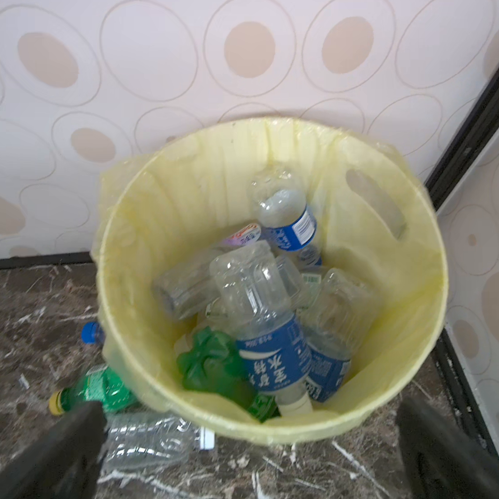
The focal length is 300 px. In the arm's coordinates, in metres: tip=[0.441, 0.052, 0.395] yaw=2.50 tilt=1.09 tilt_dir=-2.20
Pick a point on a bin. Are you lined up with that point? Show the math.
Bin: at (174, 193)
Spot straight below the gripper: (252, 439)
Gap right in the picture: about -0.078 m
Gap up in the picture: about 0.206 m
Picture right, in the arm's axes = (cos(yaw), sin(yaw)) = (cos(2.50), sin(2.50)) = (-0.801, 0.598)
Picture up, in the arm's axes = (-sin(yaw), cos(yaw)) = (-0.598, -0.801)
Move = gap right * picture right + gap up * picture up = -0.078 * (-0.801, 0.598) + 0.206 * (-0.598, -0.801) = (-0.061, -0.212) m
New position = tip + move = (0.441, 0.052) + (-0.061, -0.212) = (0.380, -0.160) m
Distance to move = sqrt((-0.061)^2 + (-0.212)^2) = 0.221 m
Lined up (within 0.02 m)? 0.221 >= 0.02, so no
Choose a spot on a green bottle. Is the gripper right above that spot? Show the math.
Green bottle: at (99, 385)
Spot straight below the gripper: (252, 439)
Gap right in the picture: about -0.204 m
Gap up in the picture: about 0.076 m
Picture right, in the arm's axes = (cos(yaw), sin(yaw)) = (cos(2.50), sin(2.50)) = (-0.801, 0.598)
Picture up, in the arm's axes = (-sin(yaw), cos(yaw)) = (-0.598, -0.801)
Move = gap right * picture right + gap up * picture up = -0.204 * (-0.801, 0.598) + 0.076 * (-0.598, -0.801) = (0.118, -0.183) m
New position = tip + move = (0.441, 0.052) + (0.118, -0.183) = (0.559, -0.131) m
Distance to move = sqrt(0.118^2 + (-0.183)^2) = 0.218 m
Lined up (within 0.02 m)? 0.218 >= 0.02, so no
